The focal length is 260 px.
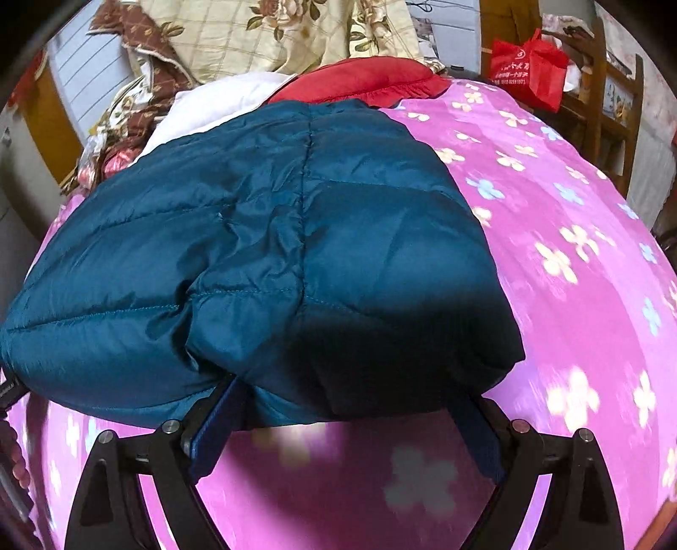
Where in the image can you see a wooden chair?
[597, 104]

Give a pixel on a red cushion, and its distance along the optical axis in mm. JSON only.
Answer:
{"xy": [359, 80], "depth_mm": 347}

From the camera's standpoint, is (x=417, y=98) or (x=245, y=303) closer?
(x=245, y=303)

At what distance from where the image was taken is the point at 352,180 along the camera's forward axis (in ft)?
0.361

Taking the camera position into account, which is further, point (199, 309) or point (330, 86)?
point (330, 86)

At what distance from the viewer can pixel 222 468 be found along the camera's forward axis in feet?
0.370

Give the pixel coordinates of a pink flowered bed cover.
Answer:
(571, 296)

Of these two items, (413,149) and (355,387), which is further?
(413,149)

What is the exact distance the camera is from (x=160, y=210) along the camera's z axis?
0.115 meters

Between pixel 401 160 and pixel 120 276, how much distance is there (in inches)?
5.70

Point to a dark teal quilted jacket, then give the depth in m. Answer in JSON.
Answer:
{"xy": [296, 232], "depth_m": 0.098}

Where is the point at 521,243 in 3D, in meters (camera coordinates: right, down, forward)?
(0.144, -0.042, 0.167)

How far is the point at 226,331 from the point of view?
0.087 metres

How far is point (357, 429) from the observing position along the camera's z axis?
119 millimetres

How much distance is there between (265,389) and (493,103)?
1.911 feet

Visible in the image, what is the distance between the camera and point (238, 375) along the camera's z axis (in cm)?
9.2

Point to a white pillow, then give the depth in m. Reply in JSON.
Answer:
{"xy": [219, 105], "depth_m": 0.392}

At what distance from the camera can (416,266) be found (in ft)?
0.262

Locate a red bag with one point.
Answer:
[529, 72]

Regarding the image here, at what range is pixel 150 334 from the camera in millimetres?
84

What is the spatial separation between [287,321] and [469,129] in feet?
1.273

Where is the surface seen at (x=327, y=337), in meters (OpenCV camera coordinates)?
(-0.004, 0.013, 0.083)
